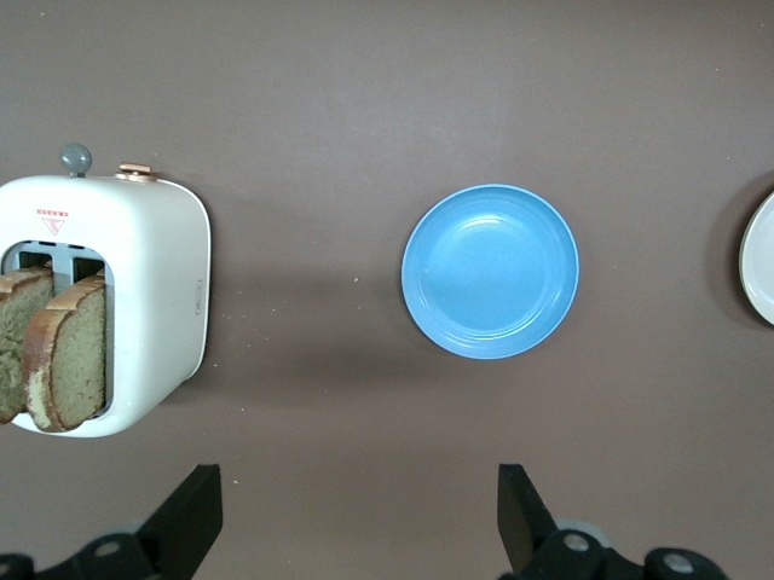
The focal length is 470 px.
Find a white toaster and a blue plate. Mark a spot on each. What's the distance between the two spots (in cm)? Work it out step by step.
White toaster: pixel (146, 291), depth ≈ 39.0 cm
Blue plate: pixel (490, 272), depth ≈ 54.0 cm
Offset across the image ≈ 31.9 cm
Depth offset = 54.0 - 39.0 = 15.0 cm
Straight-line distance = √(offset across the image² + depth offset²) = √(31.9² + 15.0²) = 35.3 cm
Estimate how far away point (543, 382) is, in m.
0.58
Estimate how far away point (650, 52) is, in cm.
50.3
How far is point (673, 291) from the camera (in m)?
0.56
